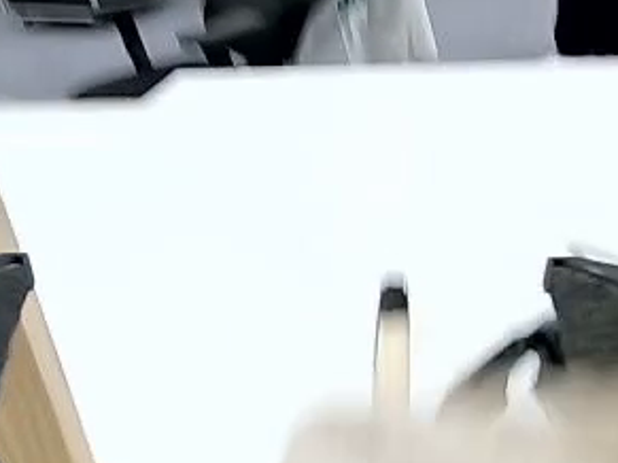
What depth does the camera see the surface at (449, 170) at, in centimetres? Estimated at 57.2 cm.
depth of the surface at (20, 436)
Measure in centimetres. Roughly 25.2 cm.
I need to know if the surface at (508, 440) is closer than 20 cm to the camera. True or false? True.
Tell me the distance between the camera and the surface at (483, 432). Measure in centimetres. Its depth is about 6.7 cm.
